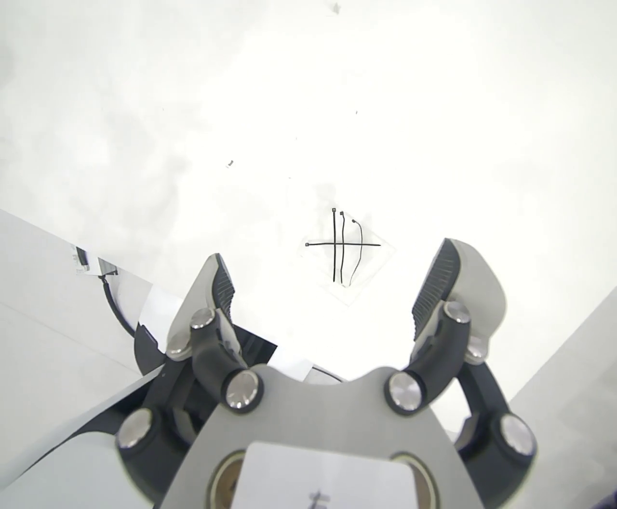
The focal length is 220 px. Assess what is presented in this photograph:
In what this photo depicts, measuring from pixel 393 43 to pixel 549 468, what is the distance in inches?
84.30

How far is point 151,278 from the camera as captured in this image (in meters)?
0.314

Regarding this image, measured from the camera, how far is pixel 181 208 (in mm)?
290

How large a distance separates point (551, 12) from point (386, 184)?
23.6 centimetres

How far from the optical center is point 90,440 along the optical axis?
280mm

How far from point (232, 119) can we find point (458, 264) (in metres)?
0.289

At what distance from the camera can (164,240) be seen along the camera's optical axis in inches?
11.85

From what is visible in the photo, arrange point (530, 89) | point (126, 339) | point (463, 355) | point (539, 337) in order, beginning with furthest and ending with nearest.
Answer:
1. point (126, 339)
2. point (539, 337)
3. point (530, 89)
4. point (463, 355)

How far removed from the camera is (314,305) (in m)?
0.310

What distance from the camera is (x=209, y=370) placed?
66 mm

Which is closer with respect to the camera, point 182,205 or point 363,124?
point 363,124

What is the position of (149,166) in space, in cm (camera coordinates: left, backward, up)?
(23.1, -28.0, 9.4)

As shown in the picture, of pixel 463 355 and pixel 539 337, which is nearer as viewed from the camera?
pixel 463 355

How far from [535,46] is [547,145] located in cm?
10.4

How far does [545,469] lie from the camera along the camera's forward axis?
118.8 centimetres

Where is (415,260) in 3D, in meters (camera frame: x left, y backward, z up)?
(-0.118, -0.286, -0.029)

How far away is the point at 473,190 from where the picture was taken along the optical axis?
10.34 inches

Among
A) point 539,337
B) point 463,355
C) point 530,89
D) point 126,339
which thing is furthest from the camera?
point 126,339

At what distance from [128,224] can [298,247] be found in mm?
239

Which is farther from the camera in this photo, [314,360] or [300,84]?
[314,360]

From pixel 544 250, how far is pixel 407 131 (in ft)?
0.758

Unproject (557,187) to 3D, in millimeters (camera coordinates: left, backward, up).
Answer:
(-275, -256, 60)

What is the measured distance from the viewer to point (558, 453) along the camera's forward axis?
1.159m
